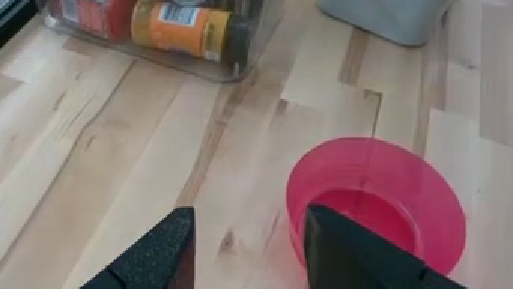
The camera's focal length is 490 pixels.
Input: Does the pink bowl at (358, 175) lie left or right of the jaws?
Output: right
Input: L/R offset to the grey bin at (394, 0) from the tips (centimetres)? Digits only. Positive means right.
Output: +16.7
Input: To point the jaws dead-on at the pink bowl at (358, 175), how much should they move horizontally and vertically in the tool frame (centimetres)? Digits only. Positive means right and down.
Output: (+10.4, +9.6)
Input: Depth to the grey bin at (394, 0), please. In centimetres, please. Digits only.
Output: 46.2
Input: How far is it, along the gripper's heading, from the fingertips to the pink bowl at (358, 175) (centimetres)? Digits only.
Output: 24.3
